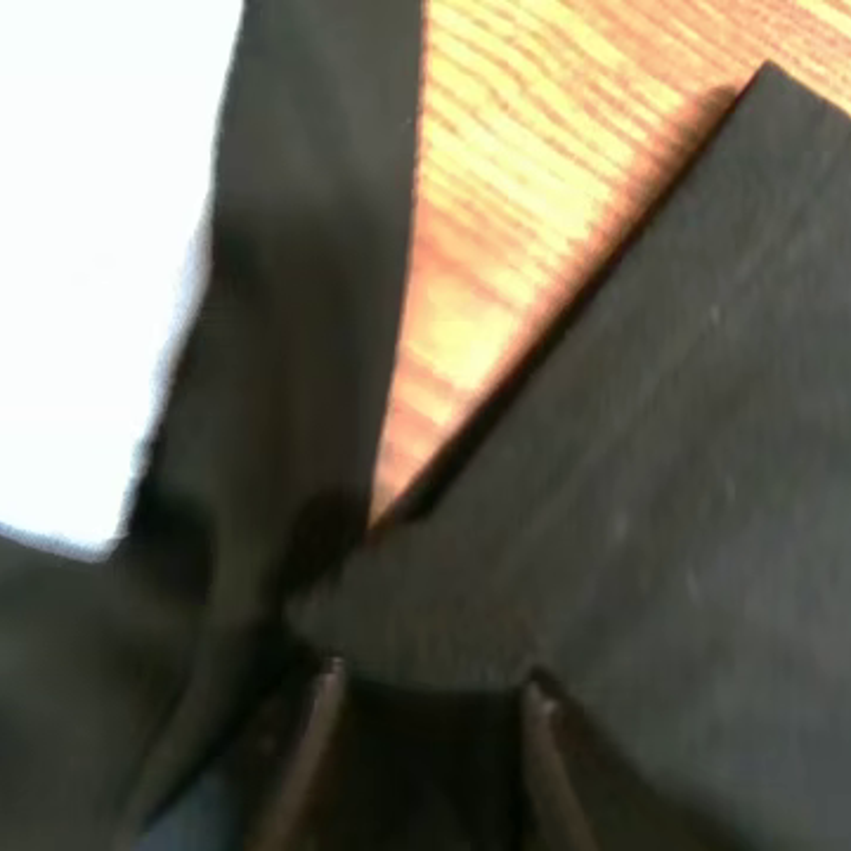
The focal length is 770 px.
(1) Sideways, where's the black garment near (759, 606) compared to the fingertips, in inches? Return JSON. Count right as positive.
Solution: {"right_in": 2.4}
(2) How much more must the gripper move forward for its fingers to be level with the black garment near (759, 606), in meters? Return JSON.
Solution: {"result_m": 0.041}
